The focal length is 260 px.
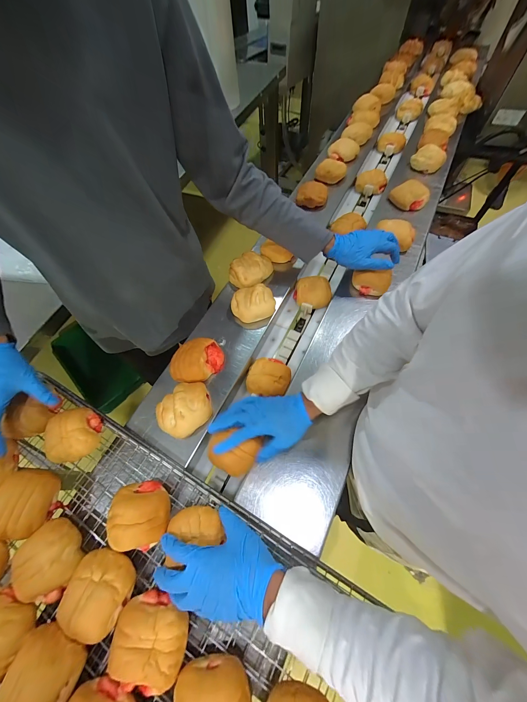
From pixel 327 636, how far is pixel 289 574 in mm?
63

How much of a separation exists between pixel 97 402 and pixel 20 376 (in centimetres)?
118.8

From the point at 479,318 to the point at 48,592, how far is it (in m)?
0.623

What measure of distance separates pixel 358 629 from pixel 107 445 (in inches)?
17.59

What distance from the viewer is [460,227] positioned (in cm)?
150.1

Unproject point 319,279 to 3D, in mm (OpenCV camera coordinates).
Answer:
(138, -177, 631)

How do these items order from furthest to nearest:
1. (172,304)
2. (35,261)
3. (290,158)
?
(290,158)
(172,304)
(35,261)

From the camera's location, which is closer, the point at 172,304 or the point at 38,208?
the point at 38,208

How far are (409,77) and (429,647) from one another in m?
1.652

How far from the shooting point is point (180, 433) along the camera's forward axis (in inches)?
18.27

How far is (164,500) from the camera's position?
0.396 metres

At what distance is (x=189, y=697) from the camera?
299 millimetres

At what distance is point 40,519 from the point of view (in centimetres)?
39.6

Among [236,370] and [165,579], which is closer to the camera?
[165,579]

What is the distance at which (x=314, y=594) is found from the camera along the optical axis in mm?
284

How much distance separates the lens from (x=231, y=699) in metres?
0.295

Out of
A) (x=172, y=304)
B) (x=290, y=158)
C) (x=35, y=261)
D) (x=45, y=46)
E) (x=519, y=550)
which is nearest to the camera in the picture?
(x=519, y=550)

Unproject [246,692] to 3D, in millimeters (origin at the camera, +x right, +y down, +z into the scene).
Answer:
(-21, 407, 306)

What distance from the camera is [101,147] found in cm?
37.1

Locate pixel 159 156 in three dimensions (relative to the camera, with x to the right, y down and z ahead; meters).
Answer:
(-0.192, -0.358, 0.471)

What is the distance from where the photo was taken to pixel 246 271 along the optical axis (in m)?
0.614

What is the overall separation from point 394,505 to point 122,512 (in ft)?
1.234

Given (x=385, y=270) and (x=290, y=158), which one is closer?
(x=385, y=270)
